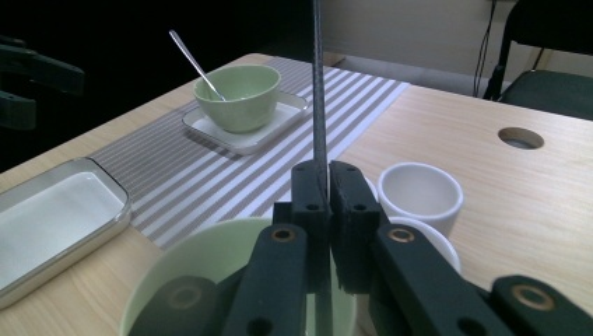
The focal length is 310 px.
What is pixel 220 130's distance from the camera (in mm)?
447

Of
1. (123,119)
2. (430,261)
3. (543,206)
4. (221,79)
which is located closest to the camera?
(430,261)

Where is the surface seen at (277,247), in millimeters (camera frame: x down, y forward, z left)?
(17, 65, 4)

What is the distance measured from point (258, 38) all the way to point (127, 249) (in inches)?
56.52

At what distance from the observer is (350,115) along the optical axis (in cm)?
45.6

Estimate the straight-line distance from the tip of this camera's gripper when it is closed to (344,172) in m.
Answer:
0.02

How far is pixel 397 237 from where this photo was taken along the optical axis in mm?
70

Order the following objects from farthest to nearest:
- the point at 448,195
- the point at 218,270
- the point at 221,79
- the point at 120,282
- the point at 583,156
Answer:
the point at 221,79, the point at 583,156, the point at 120,282, the point at 448,195, the point at 218,270

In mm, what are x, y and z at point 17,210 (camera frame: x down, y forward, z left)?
(50, 344, 318)

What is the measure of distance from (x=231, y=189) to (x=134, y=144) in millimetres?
192

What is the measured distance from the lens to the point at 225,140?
1.401 ft

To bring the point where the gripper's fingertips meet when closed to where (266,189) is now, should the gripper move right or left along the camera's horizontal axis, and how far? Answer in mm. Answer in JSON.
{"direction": "left", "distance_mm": 42}

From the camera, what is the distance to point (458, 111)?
0.44 meters

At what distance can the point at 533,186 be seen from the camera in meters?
0.32

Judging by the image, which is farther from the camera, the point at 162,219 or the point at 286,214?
the point at 162,219

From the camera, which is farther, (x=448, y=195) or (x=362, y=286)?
(x=448, y=195)

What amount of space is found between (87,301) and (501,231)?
0.37m

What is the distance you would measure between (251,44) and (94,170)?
1.36 m

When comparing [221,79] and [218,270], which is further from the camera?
[221,79]

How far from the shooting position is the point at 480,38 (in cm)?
130.9

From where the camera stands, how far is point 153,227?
0.32 metres

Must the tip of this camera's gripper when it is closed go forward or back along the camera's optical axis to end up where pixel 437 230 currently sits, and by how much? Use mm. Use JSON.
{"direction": "forward", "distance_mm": 106}

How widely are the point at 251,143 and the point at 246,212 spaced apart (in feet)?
0.41

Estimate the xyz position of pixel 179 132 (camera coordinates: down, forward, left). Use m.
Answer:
(-0.052, 0.457, 0.175)

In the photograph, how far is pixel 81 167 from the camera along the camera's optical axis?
383 mm

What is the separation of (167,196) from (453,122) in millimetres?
388

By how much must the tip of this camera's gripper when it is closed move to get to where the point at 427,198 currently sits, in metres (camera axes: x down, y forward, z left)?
(0.020, 0.149, -0.104)
